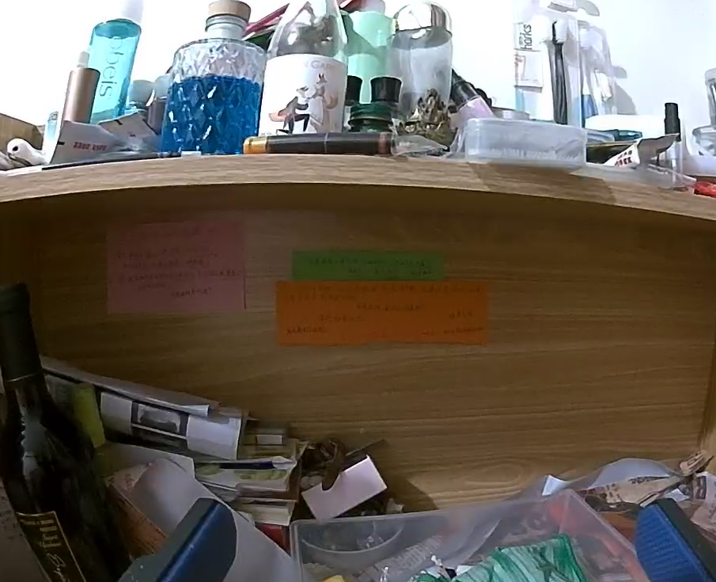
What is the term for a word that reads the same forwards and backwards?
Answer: Such a word is called a palindrome.
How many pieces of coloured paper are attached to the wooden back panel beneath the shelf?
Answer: There are three pieces of coloured paper on the panel.
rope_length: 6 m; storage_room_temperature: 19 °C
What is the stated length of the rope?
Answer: 6 m
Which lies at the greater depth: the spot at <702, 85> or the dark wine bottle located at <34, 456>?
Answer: spot at <702, 85>
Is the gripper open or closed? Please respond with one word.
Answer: Open
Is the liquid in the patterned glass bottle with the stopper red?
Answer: No, it is blue.
